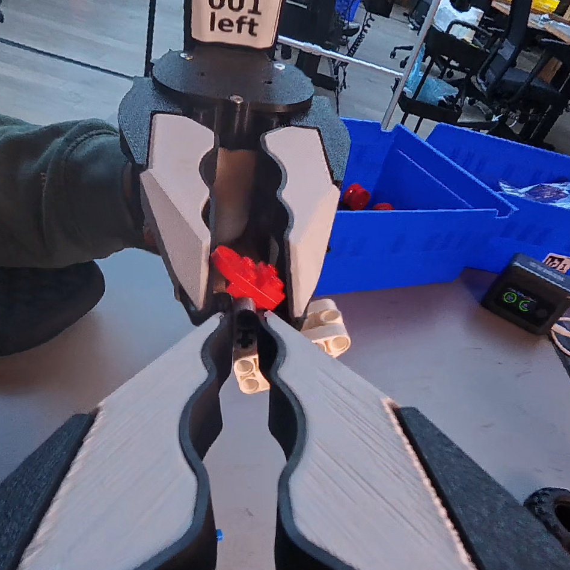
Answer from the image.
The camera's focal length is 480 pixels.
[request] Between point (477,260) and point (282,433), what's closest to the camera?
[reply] Point (282,433) is the nearer one.
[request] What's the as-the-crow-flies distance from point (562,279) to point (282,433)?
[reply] Somewhere around 52.3 cm.
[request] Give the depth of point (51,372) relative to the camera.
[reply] About 32.5 cm from the camera.
